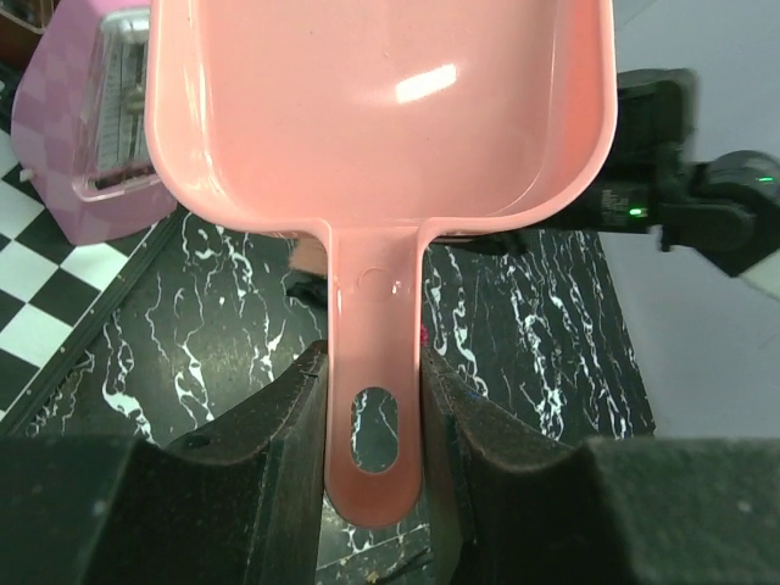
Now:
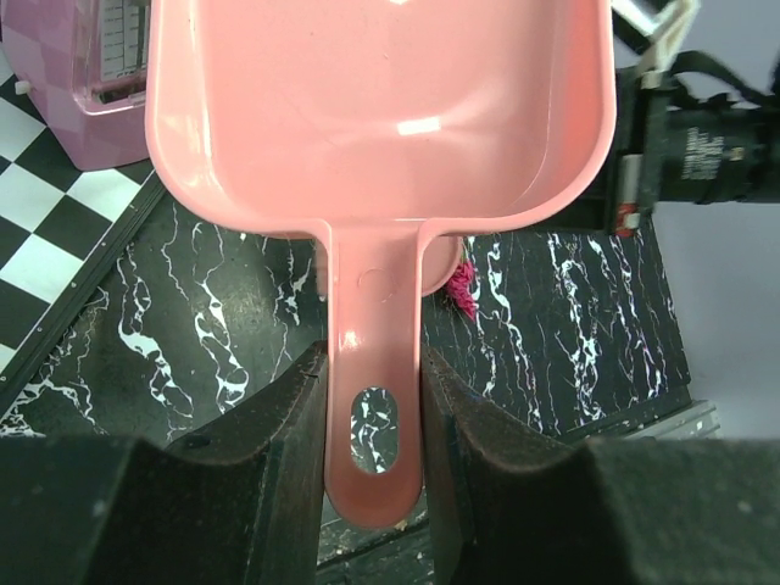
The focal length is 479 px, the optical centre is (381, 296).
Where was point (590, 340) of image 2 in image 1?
[555, 391]
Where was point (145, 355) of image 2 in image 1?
[127, 414]
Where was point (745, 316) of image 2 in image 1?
[700, 364]
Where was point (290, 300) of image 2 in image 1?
[265, 359]
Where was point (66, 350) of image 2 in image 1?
[52, 411]
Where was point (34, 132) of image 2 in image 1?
[34, 212]
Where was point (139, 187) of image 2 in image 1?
[127, 259]
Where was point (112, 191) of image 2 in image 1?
[102, 264]
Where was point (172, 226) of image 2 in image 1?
[156, 292]
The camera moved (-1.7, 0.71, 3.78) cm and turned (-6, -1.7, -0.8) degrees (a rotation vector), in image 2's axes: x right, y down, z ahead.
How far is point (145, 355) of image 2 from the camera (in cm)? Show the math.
Match in image 1: (127, 414)
Lens distortion: small
With the camera's turn undone = (127, 414) rotated by (6, 1.7, 0.8) degrees = (148, 357)
Shift in x = 148 - 145 = 3 px, too small to triangulate
Depth by eye ≈ 35.9 cm
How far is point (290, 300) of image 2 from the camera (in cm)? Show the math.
Match in image 1: (265, 359)
Lens distortion: small
With the camera's turn undone = (265, 359) rotated by (6, 1.7, 0.8) degrees = (280, 307)
Shift in x = 280 - 290 = -10 px
Pixels from centre = 280 - 381 = -101 px
Depth = (focal length × move right - pixels from centre × move ahead) / shift = (479 × (-1.7) - (-101) × 3.78) / (-10) = (-814.3 - (-381.78)) / (-10) = -432.52 / (-10) = 43.3 cm
